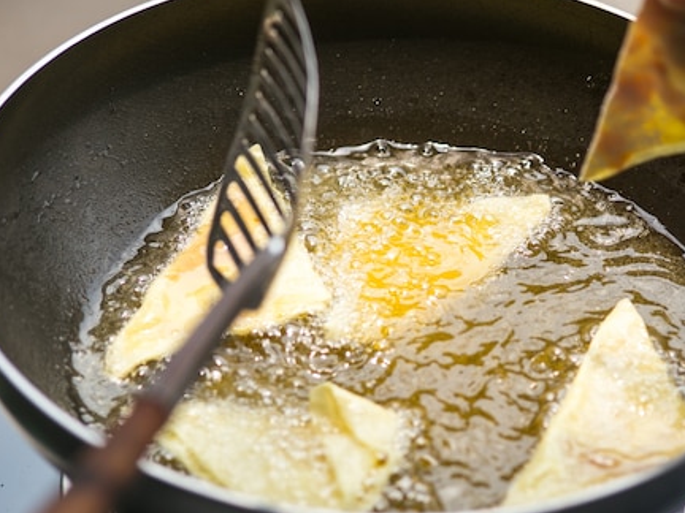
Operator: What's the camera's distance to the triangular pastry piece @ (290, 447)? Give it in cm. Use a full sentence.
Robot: From the lens, the triangular pastry piece @ (290, 447) is about 57.9 cm away.
